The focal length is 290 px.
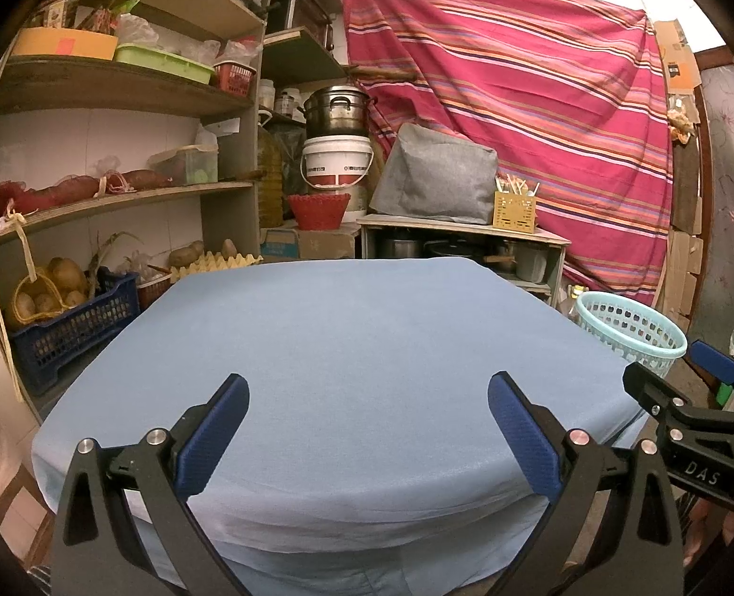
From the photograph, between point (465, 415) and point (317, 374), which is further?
point (317, 374)

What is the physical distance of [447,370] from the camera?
29.6 centimetres

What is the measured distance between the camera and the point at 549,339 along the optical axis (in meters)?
0.34

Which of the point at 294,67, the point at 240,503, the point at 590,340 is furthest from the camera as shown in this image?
the point at 294,67

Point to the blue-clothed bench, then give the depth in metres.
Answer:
(347, 353), 0.330 metres

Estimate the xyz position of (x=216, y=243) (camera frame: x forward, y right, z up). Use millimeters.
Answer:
(994, -574, 207)

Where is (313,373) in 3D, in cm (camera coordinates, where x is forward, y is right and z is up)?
(29.3, -5.5, -7.8)

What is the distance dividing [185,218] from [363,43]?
1.20 meters

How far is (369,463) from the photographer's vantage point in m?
0.19

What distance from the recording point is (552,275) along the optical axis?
0.93 meters

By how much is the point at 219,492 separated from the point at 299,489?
59mm

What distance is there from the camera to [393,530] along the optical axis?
169 mm

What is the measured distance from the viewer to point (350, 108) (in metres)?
1.01

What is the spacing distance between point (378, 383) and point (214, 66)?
37.84 inches

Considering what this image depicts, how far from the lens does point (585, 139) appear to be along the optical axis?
38.16 inches

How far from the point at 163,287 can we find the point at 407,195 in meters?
0.92

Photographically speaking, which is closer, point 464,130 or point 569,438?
point 569,438

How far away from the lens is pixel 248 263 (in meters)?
0.91
